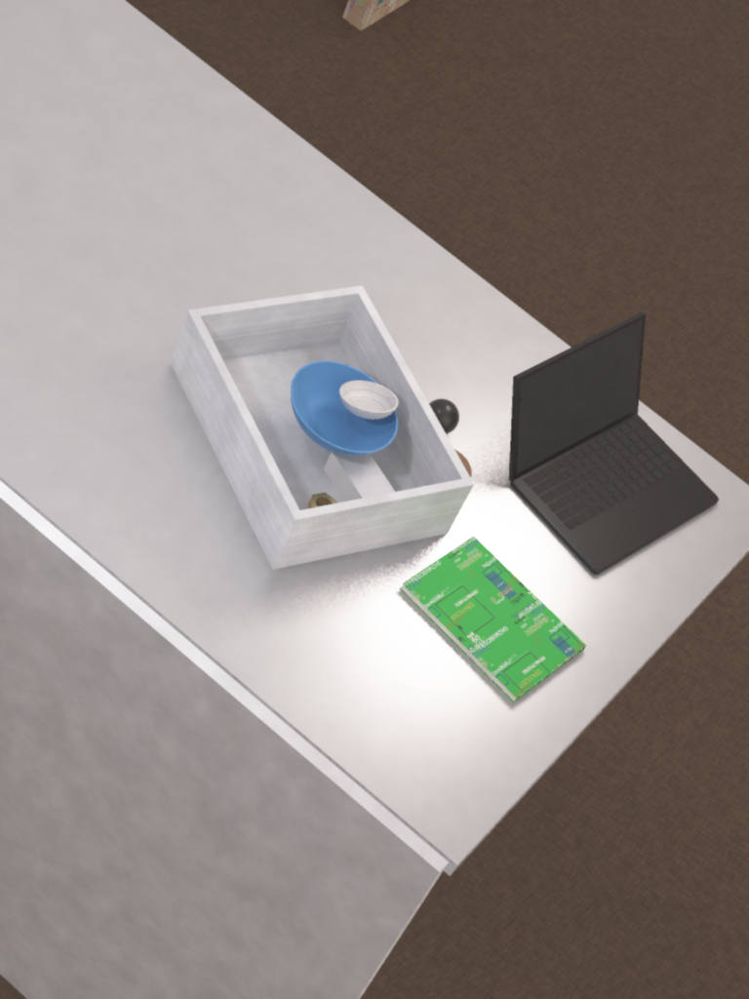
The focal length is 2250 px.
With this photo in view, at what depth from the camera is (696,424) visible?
489.7 cm

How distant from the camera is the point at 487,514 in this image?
3.446m

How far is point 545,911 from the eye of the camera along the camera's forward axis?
13.141 feet

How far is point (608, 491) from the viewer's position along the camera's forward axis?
3537 mm

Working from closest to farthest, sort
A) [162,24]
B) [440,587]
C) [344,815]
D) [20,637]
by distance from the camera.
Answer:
[344,815] → [20,637] → [440,587] → [162,24]

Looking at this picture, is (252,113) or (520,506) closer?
(520,506)

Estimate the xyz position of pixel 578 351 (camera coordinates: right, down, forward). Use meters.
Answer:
(0.316, -0.228, 3.477)

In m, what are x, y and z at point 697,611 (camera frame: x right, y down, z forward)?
(0.655, 0.226, 4.560)

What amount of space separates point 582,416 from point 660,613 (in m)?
0.347

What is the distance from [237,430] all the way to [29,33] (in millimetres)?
952

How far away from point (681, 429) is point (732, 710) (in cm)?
72.4

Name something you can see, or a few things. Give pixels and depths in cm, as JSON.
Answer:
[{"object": "bowl", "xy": [332, 414], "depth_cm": 340.6}, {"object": "laptop", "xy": [598, 452], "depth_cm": 358.2}]

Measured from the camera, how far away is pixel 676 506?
3560 mm

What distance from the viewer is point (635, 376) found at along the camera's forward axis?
3616 mm

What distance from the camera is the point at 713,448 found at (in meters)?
4.867

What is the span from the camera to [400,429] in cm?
344.6

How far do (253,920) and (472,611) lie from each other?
56.2 centimetres
